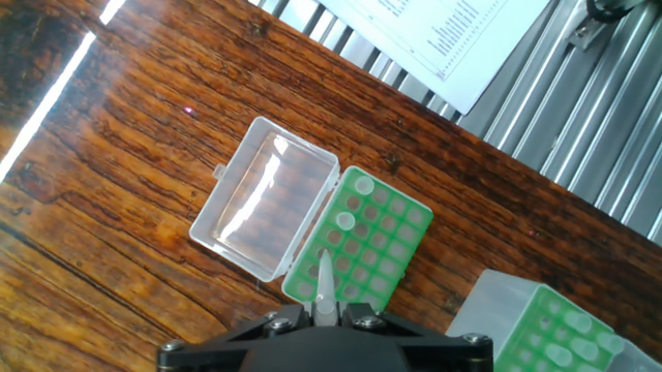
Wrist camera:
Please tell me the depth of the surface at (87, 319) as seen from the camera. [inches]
approximately 19.8 in

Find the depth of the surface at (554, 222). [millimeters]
approximately 558 mm

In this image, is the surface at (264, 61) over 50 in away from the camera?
no

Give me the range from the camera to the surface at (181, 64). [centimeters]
approximately 52.1 cm

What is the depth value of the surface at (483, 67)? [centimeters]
approximately 55.5 cm

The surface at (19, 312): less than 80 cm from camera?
yes

